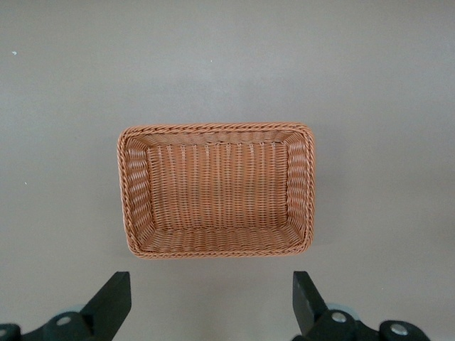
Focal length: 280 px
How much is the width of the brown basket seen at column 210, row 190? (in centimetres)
24 centimetres

